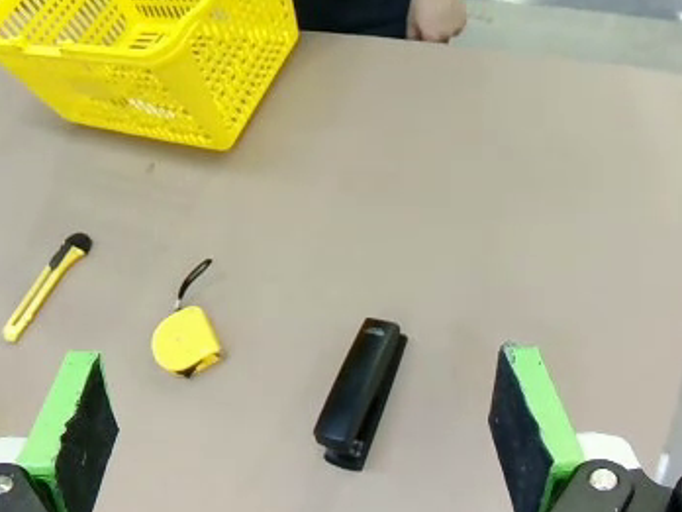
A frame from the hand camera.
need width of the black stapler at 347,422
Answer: 4.3 centimeters
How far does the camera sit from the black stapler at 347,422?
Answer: 50.3 centimeters
